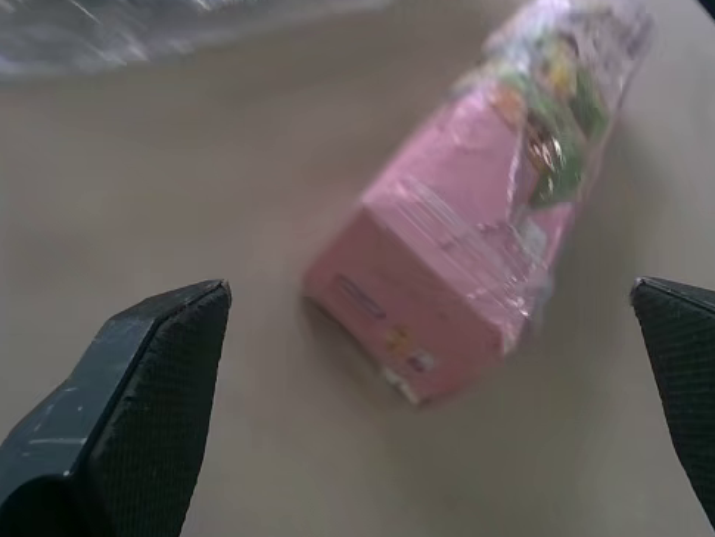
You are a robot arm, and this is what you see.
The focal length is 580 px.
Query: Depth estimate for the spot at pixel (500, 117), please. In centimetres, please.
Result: 19.0 cm.
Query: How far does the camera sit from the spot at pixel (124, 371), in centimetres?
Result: 6.8 cm.
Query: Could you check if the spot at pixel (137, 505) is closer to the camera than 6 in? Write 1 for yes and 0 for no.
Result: 1
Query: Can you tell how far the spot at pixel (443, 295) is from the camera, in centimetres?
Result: 15.6 cm.
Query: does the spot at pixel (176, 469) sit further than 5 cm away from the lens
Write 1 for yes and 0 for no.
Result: 1
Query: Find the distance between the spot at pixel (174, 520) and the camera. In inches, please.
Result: 3.0 in.
